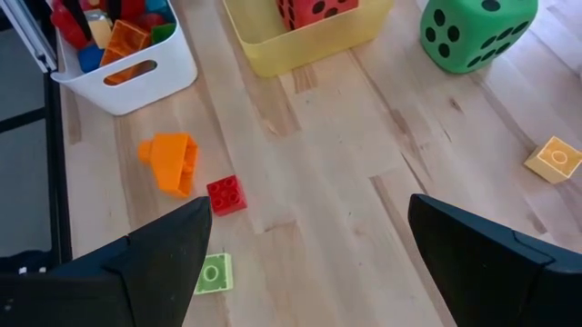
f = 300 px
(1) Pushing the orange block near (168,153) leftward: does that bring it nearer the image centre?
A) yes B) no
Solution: B
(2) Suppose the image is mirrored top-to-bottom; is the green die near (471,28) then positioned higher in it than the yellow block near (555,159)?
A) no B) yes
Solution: A
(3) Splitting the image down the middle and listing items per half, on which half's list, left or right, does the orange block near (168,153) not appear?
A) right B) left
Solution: A
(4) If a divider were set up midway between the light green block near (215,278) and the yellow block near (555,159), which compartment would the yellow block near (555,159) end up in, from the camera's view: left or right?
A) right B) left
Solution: A
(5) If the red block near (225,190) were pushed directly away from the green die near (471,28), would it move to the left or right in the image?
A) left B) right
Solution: A
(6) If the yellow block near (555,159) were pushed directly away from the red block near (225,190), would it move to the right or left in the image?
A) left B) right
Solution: B
